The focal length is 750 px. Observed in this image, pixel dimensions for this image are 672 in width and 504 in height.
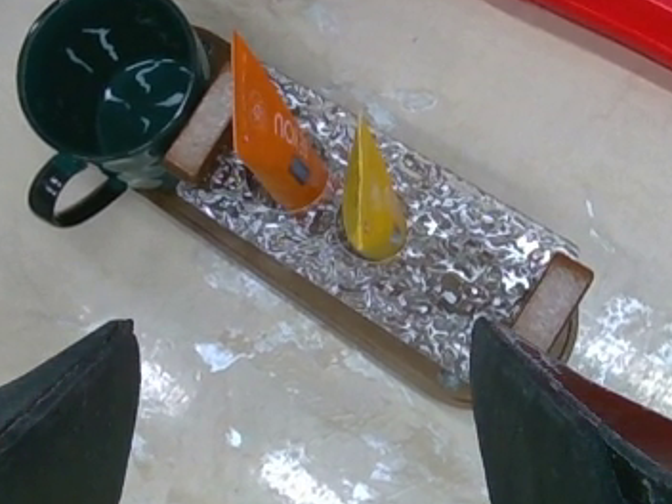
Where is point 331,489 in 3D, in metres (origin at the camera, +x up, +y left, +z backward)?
(-0.132, 0.003, -0.419)

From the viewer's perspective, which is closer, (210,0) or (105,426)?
(105,426)

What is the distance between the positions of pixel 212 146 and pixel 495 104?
7.06 inches

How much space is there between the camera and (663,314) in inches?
16.17

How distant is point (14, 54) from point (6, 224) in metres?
0.111

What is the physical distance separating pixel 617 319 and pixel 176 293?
0.818ft

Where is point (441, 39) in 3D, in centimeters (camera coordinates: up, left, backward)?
(12.5, -6.2, -44.4)

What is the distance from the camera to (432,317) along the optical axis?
13.06 inches

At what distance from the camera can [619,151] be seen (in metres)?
0.424

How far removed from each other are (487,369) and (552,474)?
0.037 metres

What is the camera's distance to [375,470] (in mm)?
417

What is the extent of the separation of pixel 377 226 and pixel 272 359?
0.173 meters

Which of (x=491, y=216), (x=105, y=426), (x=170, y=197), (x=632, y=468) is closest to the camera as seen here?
(x=632, y=468)

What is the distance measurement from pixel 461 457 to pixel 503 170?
0.529 ft

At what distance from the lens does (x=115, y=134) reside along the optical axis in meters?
0.419

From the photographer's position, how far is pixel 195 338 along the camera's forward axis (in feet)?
1.437

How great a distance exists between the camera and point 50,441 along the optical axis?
0.316ft

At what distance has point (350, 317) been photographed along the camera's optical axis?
40.2cm

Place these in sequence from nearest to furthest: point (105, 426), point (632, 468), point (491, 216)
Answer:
point (632, 468) → point (105, 426) → point (491, 216)

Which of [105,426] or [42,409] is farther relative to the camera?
[105,426]

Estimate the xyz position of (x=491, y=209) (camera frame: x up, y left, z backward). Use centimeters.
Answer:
(1.9, -6.9, -33.6)

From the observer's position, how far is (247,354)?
17.06 inches

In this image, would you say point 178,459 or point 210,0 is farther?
point 210,0
